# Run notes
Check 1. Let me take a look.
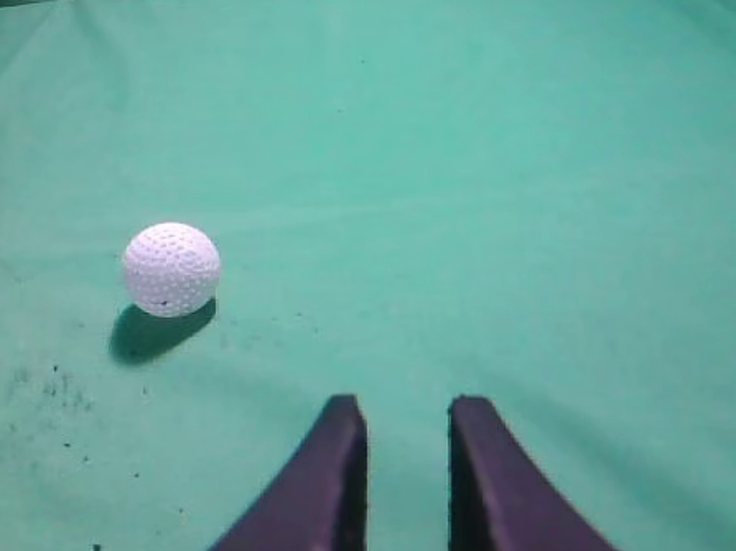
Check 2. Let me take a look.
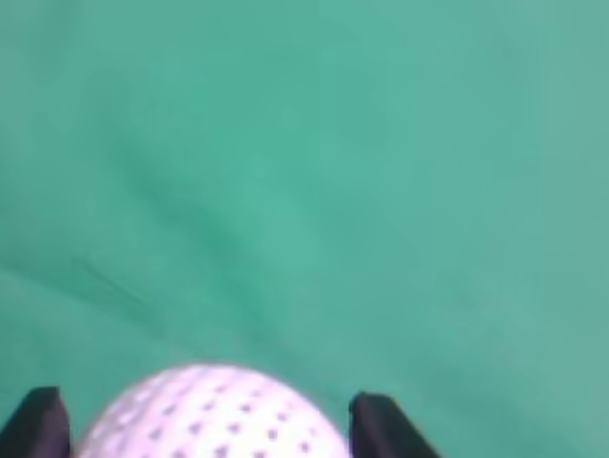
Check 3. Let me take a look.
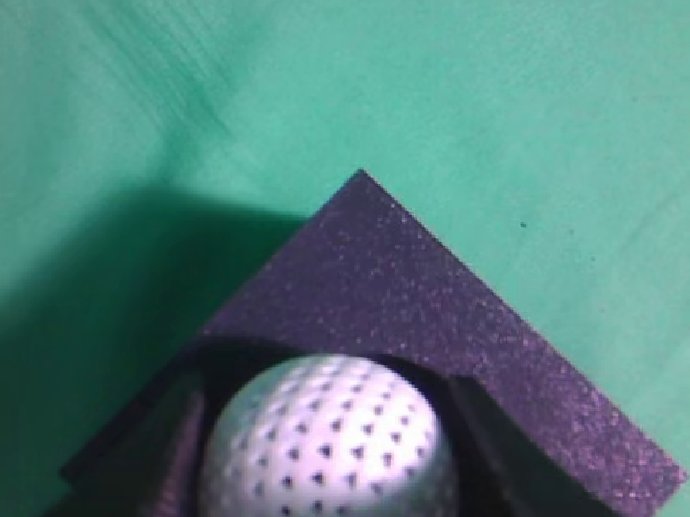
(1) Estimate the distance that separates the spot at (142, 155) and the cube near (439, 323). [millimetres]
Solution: 138 mm.
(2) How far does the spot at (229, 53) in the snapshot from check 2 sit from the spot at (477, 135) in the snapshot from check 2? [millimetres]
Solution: 74 mm.
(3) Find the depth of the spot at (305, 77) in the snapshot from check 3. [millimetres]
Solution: 228 mm.
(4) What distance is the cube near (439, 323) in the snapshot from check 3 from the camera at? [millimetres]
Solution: 129 mm.
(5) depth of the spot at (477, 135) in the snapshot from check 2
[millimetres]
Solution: 245 mm.
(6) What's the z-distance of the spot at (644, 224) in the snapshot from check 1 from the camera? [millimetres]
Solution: 340 mm.
